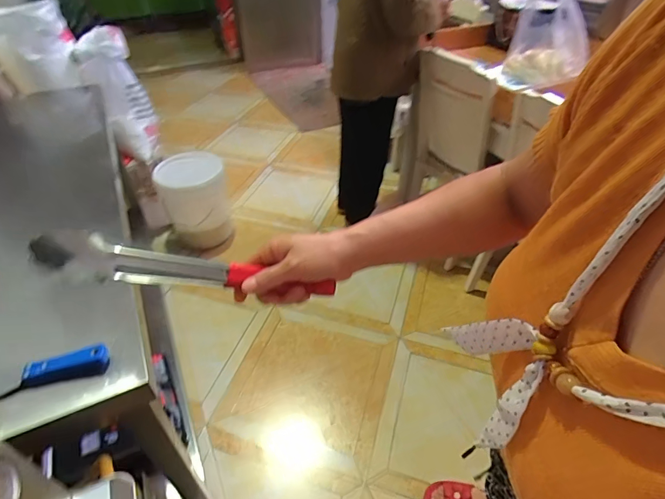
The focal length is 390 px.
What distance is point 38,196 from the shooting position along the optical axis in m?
1.666

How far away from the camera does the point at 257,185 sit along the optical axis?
2.325 meters

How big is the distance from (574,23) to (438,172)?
790 millimetres

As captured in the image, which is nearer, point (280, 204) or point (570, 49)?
point (570, 49)

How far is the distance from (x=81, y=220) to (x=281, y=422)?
136.7 centimetres

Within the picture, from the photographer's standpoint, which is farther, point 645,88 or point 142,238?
point 142,238

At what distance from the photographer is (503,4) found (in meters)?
1.855

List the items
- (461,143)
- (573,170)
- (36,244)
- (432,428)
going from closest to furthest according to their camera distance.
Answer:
(573,170), (36,244), (432,428), (461,143)

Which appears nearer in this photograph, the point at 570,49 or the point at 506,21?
the point at 570,49

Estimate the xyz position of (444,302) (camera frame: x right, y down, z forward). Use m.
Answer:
(0.480, 0.228, 1.661)

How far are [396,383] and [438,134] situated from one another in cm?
101.9

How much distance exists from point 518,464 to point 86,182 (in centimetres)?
197.4

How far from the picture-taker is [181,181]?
1874 mm

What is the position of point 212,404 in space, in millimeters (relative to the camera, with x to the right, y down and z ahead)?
(-422, 546, 1364)

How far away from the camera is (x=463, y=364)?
4.731ft

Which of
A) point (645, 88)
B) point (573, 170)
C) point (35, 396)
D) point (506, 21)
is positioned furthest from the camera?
point (506, 21)

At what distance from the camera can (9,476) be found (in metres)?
0.430

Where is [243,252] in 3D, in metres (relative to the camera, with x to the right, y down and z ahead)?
(-0.446, 0.015, 1.937)

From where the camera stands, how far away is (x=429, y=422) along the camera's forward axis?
4.207ft

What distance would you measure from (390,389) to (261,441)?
1.543 feet

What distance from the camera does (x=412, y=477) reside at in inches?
46.26

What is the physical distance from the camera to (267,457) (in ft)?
4.032

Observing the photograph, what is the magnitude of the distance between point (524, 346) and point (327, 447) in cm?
113.3
